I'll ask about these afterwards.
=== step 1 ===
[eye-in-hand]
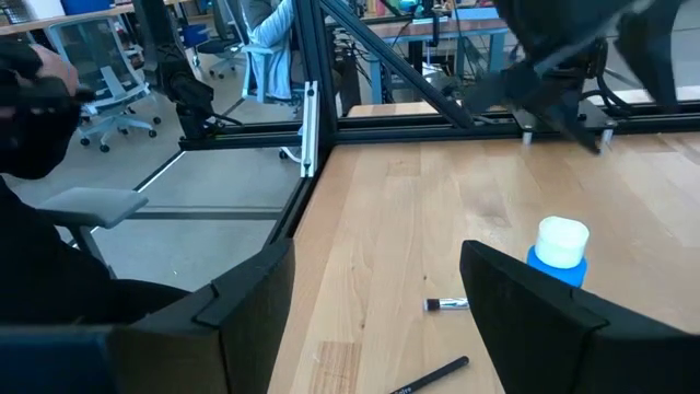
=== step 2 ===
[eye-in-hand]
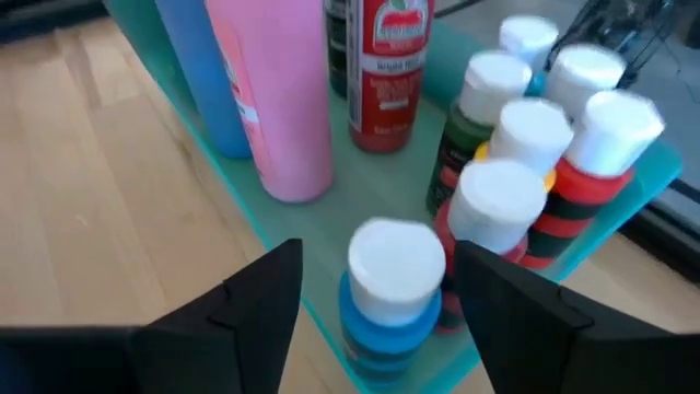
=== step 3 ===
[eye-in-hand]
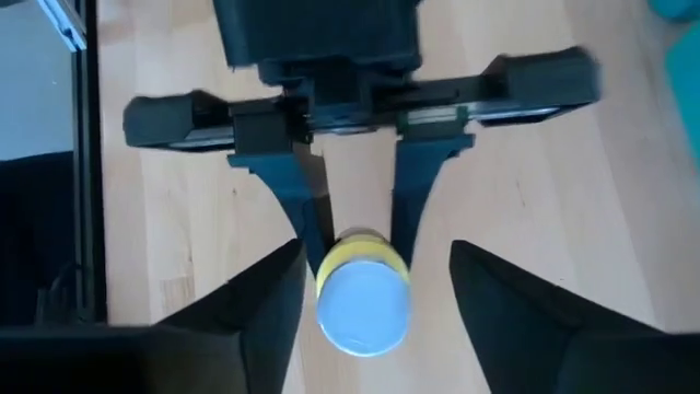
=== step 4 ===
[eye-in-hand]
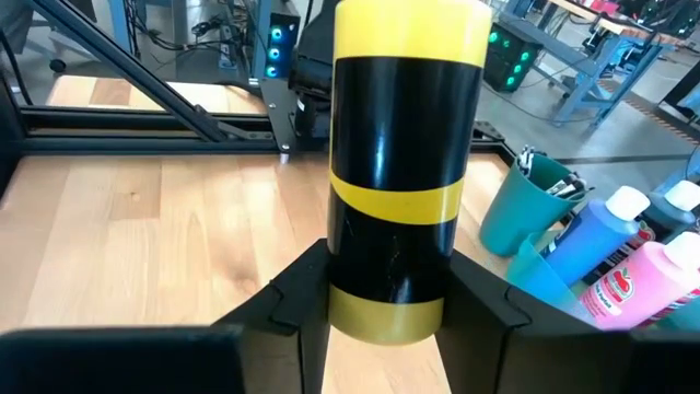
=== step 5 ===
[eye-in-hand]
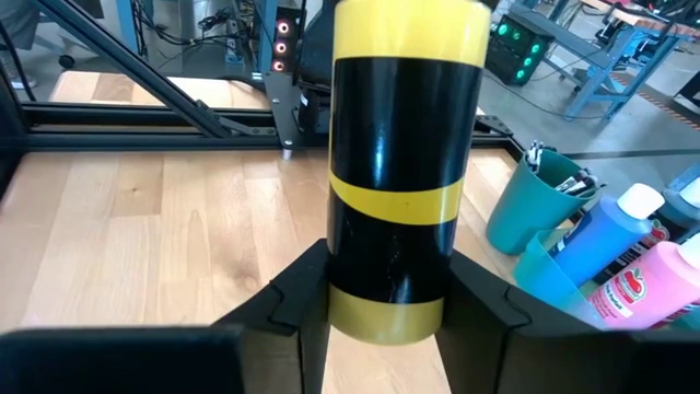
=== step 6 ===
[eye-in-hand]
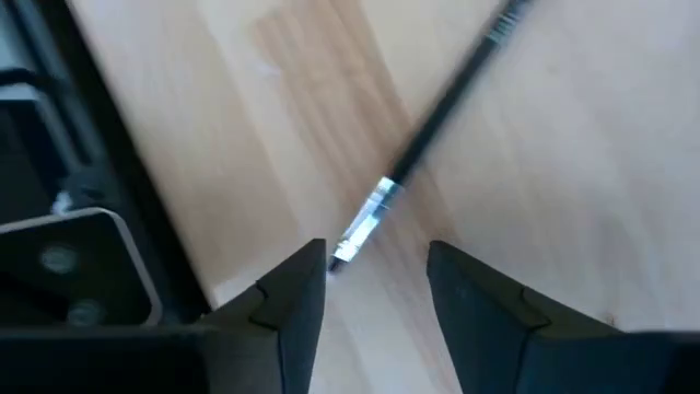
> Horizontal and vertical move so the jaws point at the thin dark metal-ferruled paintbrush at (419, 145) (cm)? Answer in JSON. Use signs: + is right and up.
{"right_cm": 0.9, "up_cm": 3.4}
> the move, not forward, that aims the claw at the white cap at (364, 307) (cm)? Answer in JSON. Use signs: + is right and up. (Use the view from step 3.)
{"right_cm": -0.6, "up_cm": -0.7}
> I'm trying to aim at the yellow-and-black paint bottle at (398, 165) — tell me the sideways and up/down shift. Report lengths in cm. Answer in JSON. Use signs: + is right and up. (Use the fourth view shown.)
{"right_cm": 0.0, "up_cm": 3.5}
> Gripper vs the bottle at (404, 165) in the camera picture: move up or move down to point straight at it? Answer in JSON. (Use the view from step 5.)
{"value": "up"}
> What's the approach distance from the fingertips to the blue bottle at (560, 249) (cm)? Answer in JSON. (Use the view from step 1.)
{"value_cm": 9.3}
